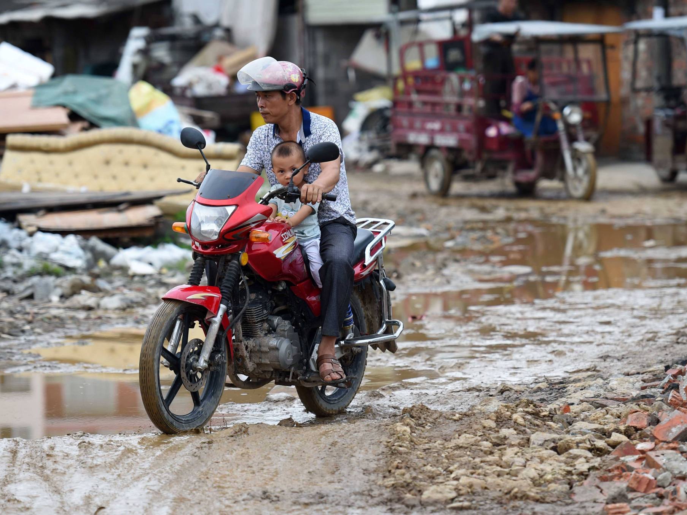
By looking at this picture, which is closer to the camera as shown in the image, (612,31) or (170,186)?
(170,186)

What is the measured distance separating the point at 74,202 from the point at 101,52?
29860 mm

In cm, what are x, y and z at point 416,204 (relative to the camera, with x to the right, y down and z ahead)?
(115, -84, 2870)

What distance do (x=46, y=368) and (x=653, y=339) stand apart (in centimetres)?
415

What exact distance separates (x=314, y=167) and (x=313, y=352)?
0.98 meters

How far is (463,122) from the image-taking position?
28.8m

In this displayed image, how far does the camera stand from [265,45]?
44663 millimetres

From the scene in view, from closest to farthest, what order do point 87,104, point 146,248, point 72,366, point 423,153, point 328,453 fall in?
point 328,453 → point 72,366 → point 146,248 → point 87,104 → point 423,153

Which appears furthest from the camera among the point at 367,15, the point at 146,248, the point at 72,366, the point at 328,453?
the point at 367,15

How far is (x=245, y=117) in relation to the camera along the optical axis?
139 feet

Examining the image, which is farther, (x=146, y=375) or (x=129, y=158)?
(x=129, y=158)

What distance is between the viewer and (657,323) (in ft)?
44.6

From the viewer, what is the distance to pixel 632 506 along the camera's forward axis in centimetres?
651

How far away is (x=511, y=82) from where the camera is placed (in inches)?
1139

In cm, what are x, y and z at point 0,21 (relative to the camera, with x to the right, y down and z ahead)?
(-834, -574, 4390)

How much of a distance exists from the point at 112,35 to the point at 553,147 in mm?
23870

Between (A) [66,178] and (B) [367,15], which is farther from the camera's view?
(B) [367,15]

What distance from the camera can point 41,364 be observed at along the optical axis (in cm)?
1217

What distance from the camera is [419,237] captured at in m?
22.9

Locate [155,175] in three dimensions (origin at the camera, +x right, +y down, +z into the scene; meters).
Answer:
(-2.31, -1.00, 22.18)

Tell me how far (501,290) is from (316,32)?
2919cm

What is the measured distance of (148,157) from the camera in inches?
881

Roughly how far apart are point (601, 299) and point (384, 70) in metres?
27.7
